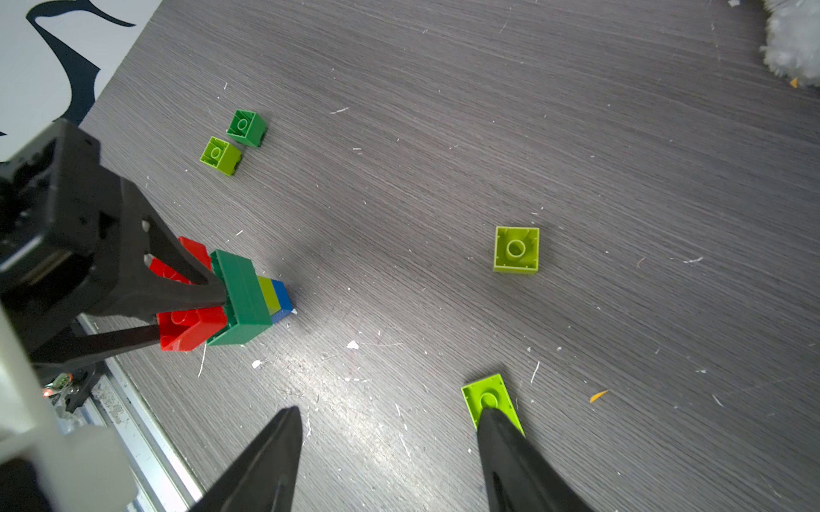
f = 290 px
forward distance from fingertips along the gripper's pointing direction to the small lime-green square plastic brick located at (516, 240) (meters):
0.15
